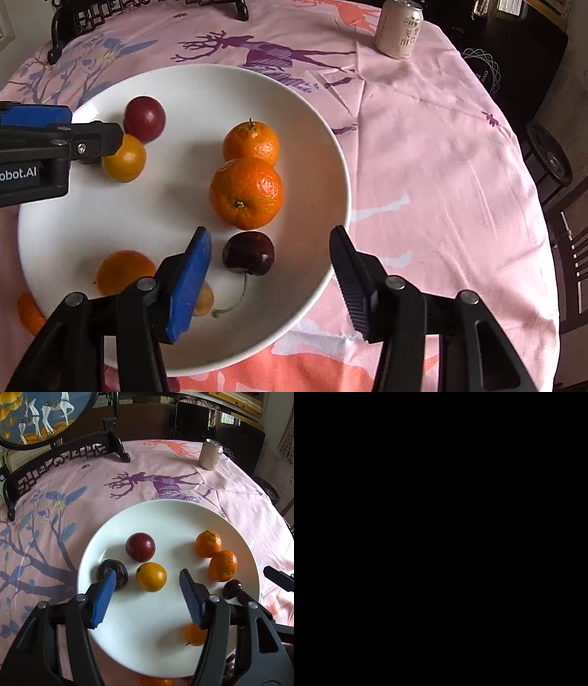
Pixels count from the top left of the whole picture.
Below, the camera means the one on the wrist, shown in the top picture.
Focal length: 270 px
Width across the cherry near (249, 253), please. Measure in millimetres. A grasp on the cherry near (249, 253) requires a jaw opening of about 30 mm.
